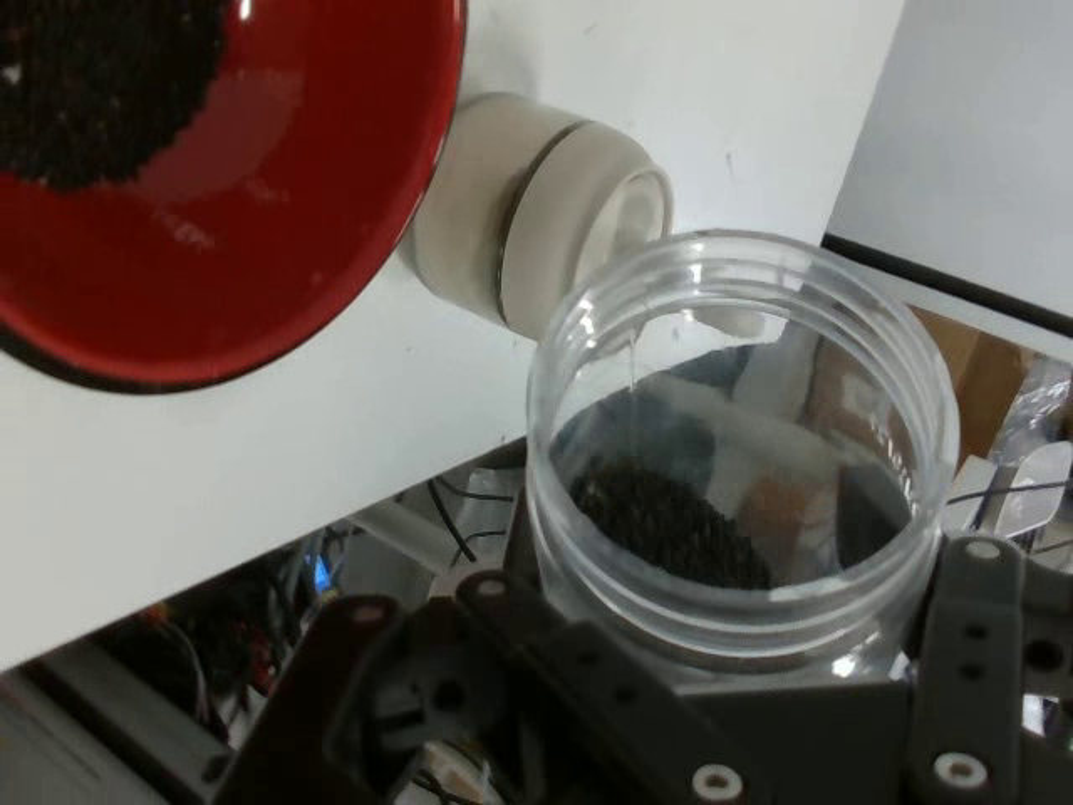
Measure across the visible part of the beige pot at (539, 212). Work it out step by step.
Actual size ≈ 7.8 cm
Edge pixels: (498, 325), (584, 119)
Apparent size = sqrt((584 - 498)^2 + (325 - 119)^2) = 223 px
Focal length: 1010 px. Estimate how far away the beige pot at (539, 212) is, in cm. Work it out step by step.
Depth = focal length * actual size / apparent size = 1010 * 7.8 / 223 = 35.3 cm
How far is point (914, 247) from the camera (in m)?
1.195
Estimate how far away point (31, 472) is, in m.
0.289
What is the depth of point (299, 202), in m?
0.283
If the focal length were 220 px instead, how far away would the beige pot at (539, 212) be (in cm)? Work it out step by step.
Depth = focal length * actual size / apparent size = 220 * 7.8 / 223 = 7.7 cm
